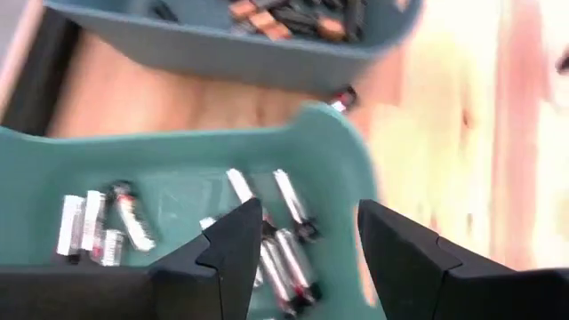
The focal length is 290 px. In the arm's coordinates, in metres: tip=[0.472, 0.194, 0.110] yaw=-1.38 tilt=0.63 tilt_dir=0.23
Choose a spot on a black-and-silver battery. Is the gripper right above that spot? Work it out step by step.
Black-and-silver battery: at (307, 232)
Where the gripper would land: (307, 227)
Gap right in the picture ≈ -0.001 m
Gap up in the picture ≈ -0.003 m
Picture right, in the arm's axes = (cos(yaw), sin(yaw)) = (cos(-1.38), sin(-1.38)) = (0.190, -0.982)
Picture up, in the arm's axes = (-sin(yaw), cos(yaw)) = (0.982, 0.190)
Move = gap right × picture right + gap up × picture up = -0.001 × (0.190, -0.982) + (-0.003) × (0.982, 0.190) = (-0.003, 0.000) m
Goal = tip + move = (0.472, 0.194) + (-0.003, 0.000) = (0.469, 0.194) m
Length of the move = √((-0.003)² + 0.000²) = 0.003 m
Lined up (within 0.02 m)? 0.003 < 0.02, so yes
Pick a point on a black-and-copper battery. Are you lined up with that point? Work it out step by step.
Black-and-copper battery: at (137, 228)
Where the gripper would land: (307, 227)
Gap right in the picture ≈ -0.113 m
Gap up in the picture ≈ 0.000 m
Picture right, in the arm's axes = (cos(yaw), sin(yaw)) = (cos(-1.38), sin(-1.38)) = (0.190, -0.982)
Picture up, in the arm's axes = (-sin(yaw), cos(yaw)) = (0.982, 0.190)
Move = gap right × picture right + gap up × picture up = -0.113 × (0.190, -0.982) + 0.000 × (0.982, 0.190) = (-0.021, 0.111) m
Goal = tip + move = (0.472, 0.194) + (-0.021, 0.111) = (0.451, 0.305) m
Length of the move = √((-0.021)² + 0.111²) = 0.113 m
Lined up (within 0.02 m)? 0.113 ≥ 0.02, so no
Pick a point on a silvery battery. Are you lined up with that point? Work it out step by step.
Silvery battery: at (72, 214)
Where the gripper would land: (307, 227)
Gap right in the picture ≈ -0.150 m
Gap up in the picture ≈ 0.008 m
Picture right, in the arm's axes = (cos(yaw), sin(yaw)) = (cos(-1.38), sin(-1.38)) = (0.190, -0.982)
Picture up, in the arm's axes = (-sin(yaw), cos(yaw)) = (0.982, 0.190)
Move = gap right × picture right + gap up × picture up = -0.150 × (0.190, -0.982) + 0.008 × (0.982, 0.190) = (-0.021, 0.149) m
Goal = tip + move = (0.472, 0.194) + (-0.021, 0.149) = (0.451, 0.343) m
Length of the move = √((-0.021)² + 0.149²) = 0.150 m
Lined up (within 0.02 m)? 0.150 ≥ 0.02, so no
